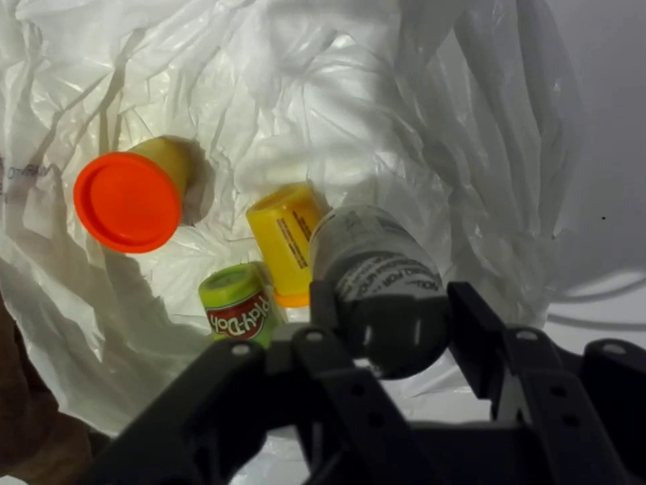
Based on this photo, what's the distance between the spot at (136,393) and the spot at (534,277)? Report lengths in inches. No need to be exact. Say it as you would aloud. Nine inches.
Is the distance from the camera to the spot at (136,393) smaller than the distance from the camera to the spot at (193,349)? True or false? True.
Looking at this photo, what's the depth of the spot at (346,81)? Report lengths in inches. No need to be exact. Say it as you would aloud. Ten inches.
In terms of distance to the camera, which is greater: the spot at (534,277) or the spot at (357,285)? The spot at (534,277).
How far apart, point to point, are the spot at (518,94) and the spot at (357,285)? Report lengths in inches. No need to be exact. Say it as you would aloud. Five inches.
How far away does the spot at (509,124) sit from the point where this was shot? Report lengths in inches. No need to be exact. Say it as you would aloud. Nine inches.
